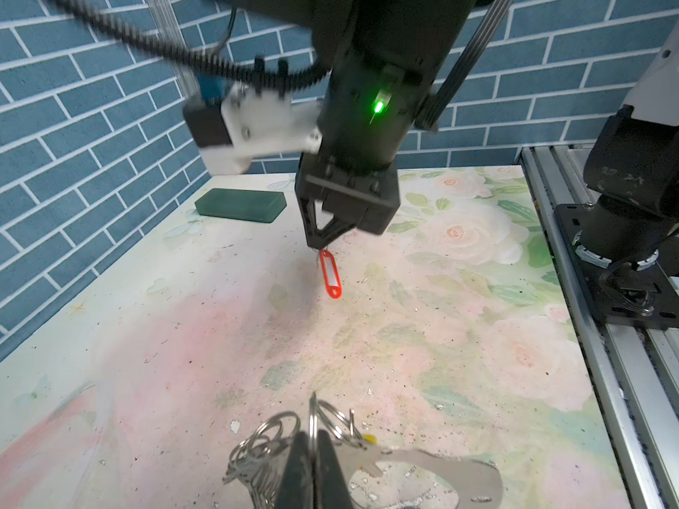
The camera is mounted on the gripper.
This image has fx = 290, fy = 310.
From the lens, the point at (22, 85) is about 398mm away.
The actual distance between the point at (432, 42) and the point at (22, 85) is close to 601mm.
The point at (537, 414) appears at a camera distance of 252mm.
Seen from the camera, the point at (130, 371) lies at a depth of 324mm.
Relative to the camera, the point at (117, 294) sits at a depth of 440mm.
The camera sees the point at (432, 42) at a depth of 124mm.
